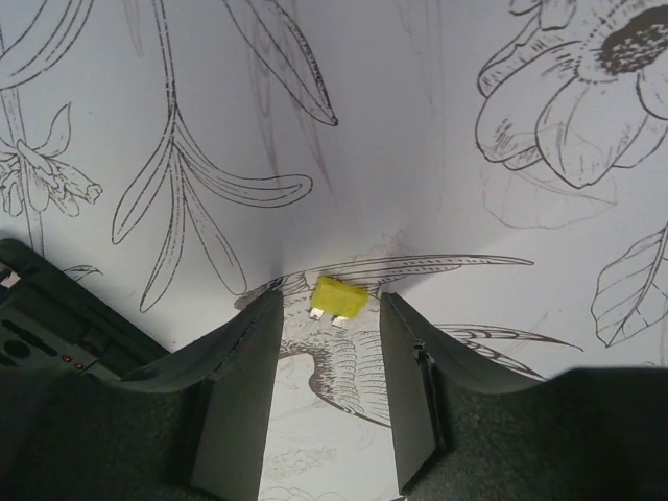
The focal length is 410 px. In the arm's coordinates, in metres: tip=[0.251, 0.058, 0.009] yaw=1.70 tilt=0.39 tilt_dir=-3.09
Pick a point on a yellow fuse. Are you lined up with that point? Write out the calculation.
Yellow fuse: at (338, 297)
Where the gripper would land: (321, 299)
Offset right in the picture ~ 0.006 m
Offset up in the picture ~ 0.001 m
Picture right, in the arm's axes = (cos(yaw), sin(yaw)) = (cos(1.70), sin(1.70)) = (-0.129, 0.992)
Picture up, in the arm's axes = (-sin(yaw), cos(yaw)) = (-0.992, -0.129)
Move = offset right * picture right + offset up * picture up = 0.006 * (-0.129, 0.992) + 0.001 * (-0.992, -0.129) = (-0.002, 0.006) m
New position = tip + move = (0.251, 0.058) + (-0.002, 0.006) = (0.249, 0.064) m
Distance to move = sqrt((-0.002)**2 + 0.006**2) = 0.006 m
Lined up (within 0.02 m)? 0.006 < 0.02, so yes
